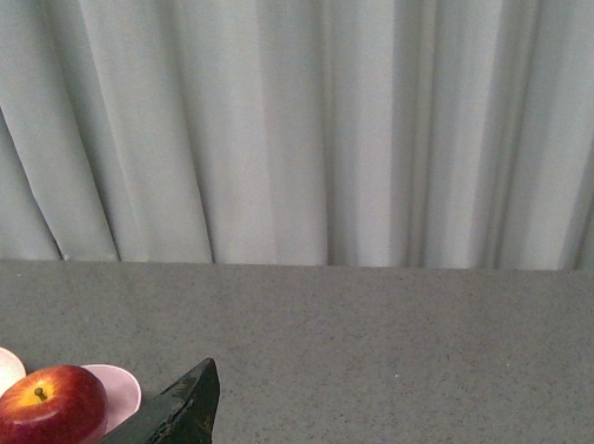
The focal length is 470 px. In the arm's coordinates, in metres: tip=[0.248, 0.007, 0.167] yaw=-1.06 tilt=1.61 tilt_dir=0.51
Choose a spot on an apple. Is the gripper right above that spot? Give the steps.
Apple: at (48, 414)
Spot straight below the gripper: below the image
Gap right in the image ≈ -0.256 m
Gap up in the image ≈ 0.185 m
Image right, in the arm's axes = (cos(yaw), sin(yaw)) = (cos(-1.06), sin(-1.06)) = (0.489, -0.872)
Image up, in the arm's axes = (-sin(yaw), cos(yaw)) = (0.872, 0.489)
Move = gap right × image right + gap up × image up = -0.256 × (0.489, -0.872) + 0.185 × (0.872, 0.489) = (0.036, 0.314) m
Goal = tip + move = (0.248, 0.007) + (0.036, 0.314) = (0.284, 0.321) m
Distance to move = √(0.036² + 0.314²) = 0.316 m
Lined up (within 0.02 m)? 0.316 ≥ 0.02, so no
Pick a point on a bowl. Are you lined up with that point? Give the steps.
Bowl: at (119, 391)
Spot straight below the gripper: below the image
Gap right in the image ≈ -0.242 m
Gap up in the image ≈ 0.253 m
Image right, in the arm's axes = (cos(yaw), sin(yaw)) = (cos(-1.06), sin(-1.06)) = (0.489, -0.872)
Image up, in the arm's axes = (-sin(yaw), cos(yaw)) = (0.872, 0.489)
Move = gap right × image right + gap up × image up = -0.242 × (0.489, -0.872) + 0.253 × (0.872, 0.489) = (0.102, 0.335) m
Goal = tip + move = (0.248, 0.007) + (0.102, 0.335) = (0.350, 0.342) m
Distance to move = √(0.102² + 0.335²) = 0.350 m
Lined up (within 0.02 m)? 0.350 ≥ 0.02, so no
